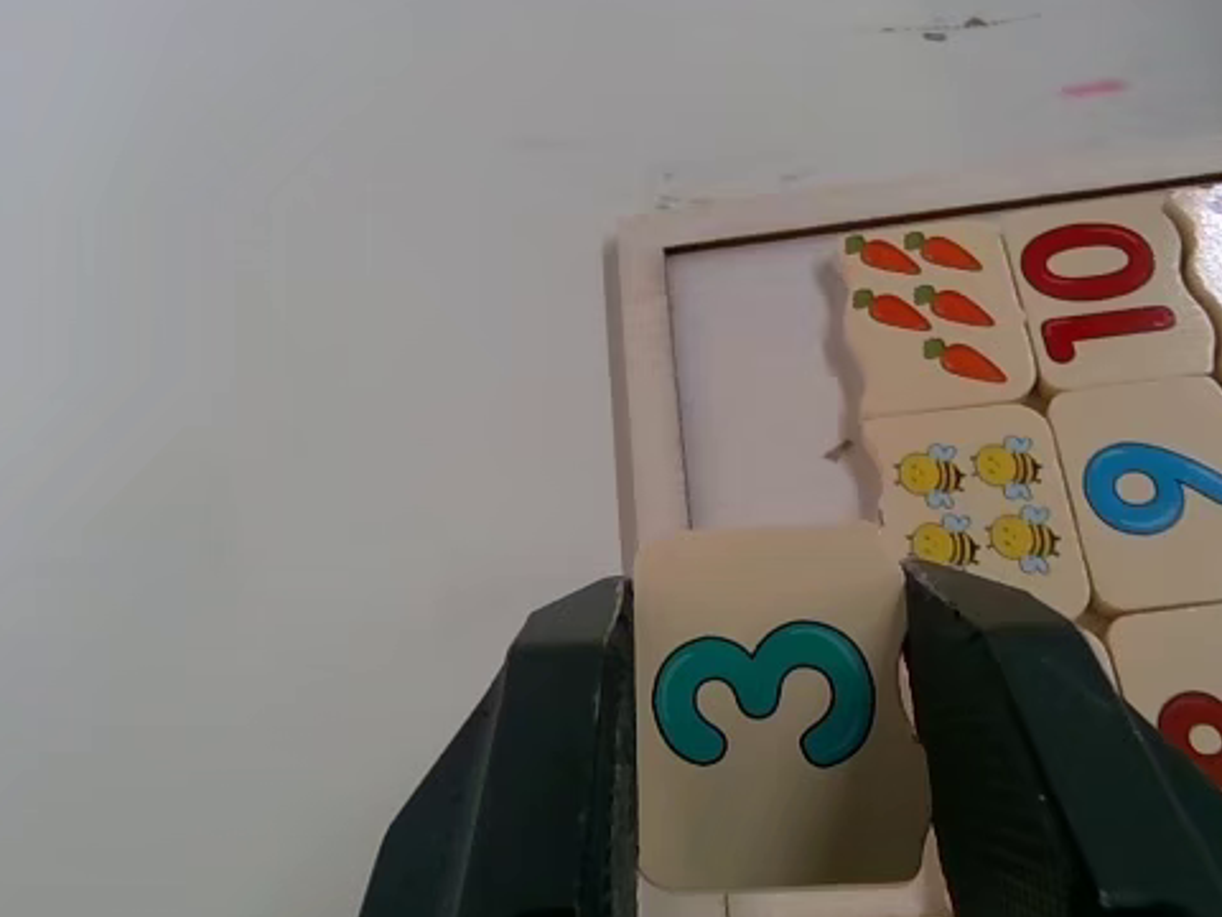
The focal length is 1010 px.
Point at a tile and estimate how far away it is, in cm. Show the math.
Pixel: (777, 732)
Edge pixels: (768, 530), (787, 886)
Size in the image = sqrt((787 - 768)^2 + (886 - 530)^2) = 357 px
Physical size ≈ 3.4 cm
Depth = focal length * physical size / size in the image = 1010 * 3.4 / 357 = 9.6 cm
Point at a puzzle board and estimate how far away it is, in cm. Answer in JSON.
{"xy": [642, 334], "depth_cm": 17.1}
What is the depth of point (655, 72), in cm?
19.9
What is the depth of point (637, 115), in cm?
19.4
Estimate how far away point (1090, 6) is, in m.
0.195
